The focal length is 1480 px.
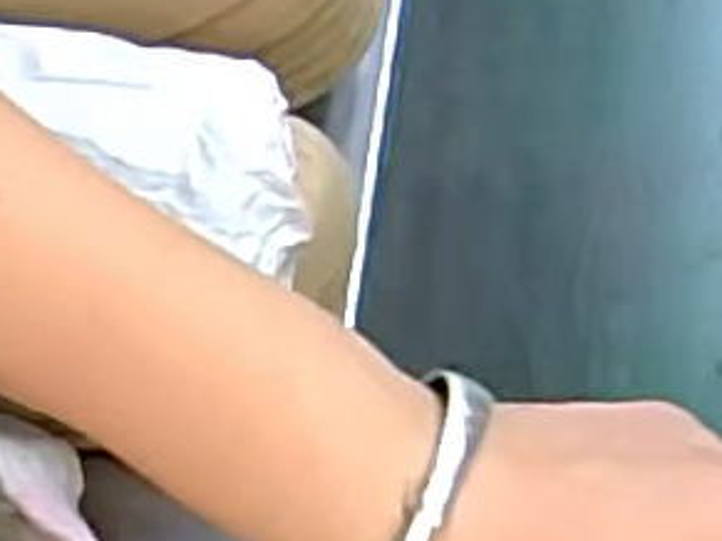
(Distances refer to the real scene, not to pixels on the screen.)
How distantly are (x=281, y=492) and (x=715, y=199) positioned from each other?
0.915 ft

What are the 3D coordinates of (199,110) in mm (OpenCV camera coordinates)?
(-42, -42, 394)

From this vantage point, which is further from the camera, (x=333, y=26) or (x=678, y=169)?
(x=678, y=169)

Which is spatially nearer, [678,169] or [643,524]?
[643,524]

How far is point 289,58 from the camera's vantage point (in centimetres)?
44.9

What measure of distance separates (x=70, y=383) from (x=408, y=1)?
32.2 cm

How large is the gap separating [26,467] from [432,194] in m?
0.171

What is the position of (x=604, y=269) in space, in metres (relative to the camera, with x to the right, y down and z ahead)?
(0.080, 0.000, 0.486)

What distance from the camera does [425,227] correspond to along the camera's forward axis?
496 millimetres

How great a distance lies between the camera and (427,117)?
51.5cm

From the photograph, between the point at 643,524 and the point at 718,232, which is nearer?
the point at 643,524

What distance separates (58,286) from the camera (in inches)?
9.79

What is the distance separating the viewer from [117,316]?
0.250 m

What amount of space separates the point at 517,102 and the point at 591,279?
72 mm

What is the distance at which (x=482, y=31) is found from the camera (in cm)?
53.2

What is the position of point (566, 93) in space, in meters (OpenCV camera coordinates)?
(0.072, -0.061, 0.519)

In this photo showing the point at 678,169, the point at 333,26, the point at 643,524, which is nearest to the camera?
the point at 643,524

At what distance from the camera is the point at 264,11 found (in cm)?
43.2

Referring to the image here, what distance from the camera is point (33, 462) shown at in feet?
1.331

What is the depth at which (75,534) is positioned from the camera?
388 mm

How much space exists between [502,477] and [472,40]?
29.0 centimetres

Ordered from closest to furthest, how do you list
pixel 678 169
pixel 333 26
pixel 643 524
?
pixel 643 524
pixel 333 26
pixel 678 169

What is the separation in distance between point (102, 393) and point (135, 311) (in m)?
0.016
